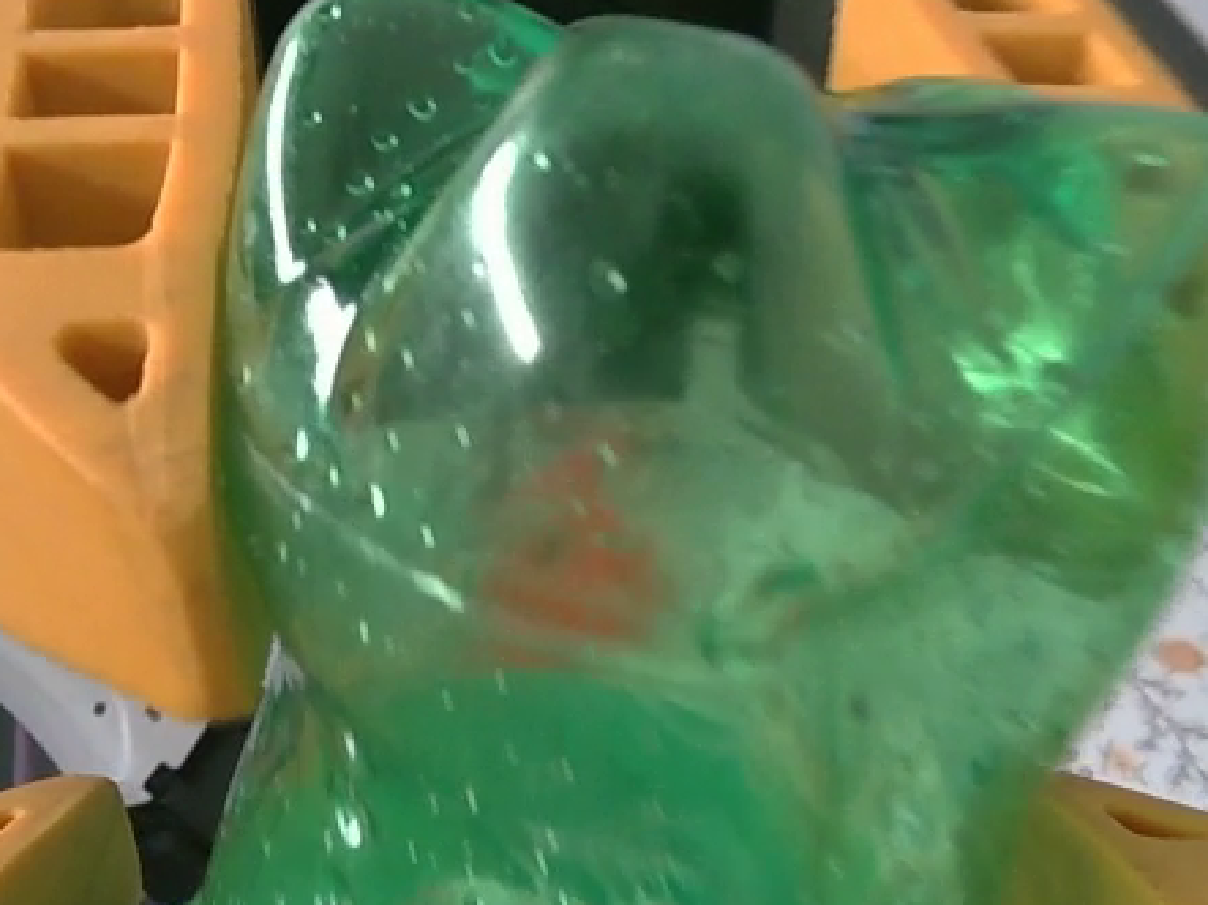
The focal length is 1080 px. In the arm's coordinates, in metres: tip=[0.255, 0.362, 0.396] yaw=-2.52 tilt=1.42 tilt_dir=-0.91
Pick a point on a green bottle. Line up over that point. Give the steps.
Green bottle: at (721, 440)
Where the gripper would land: (557, 828)
Gap right in the picture ≈ 0.023 m
Gap up in the picture ≈ -0.016 m (measured parallel to the ground, though from here the point appears above the landing spot)
Picture right, in the arm's axes = (cos(yaw), sin(yaw)) = (cos(-2.52), sin(-2.52)) = (-0.813, -0.582)
Picture up, in the arm's axes = (-sin(yaw), cos(yaw)) = (0.582, -0.813)
Move = gap right × picture right + gap up × picture up = 0.023 × (-0.813, -0.582) + (-0.016) × (0.582, -0.813) = (-0.028, 0.000) m
Goal = tip + move = (0.255, 0.362) + (-0.028, 0.000) = (0.227, 0.362) m
Length of the move = √((-0.028)² + 0.000²) = 0.028 m
Lined up before moving (within 0.02 m)? 0.028 ≥ 0.02, so no
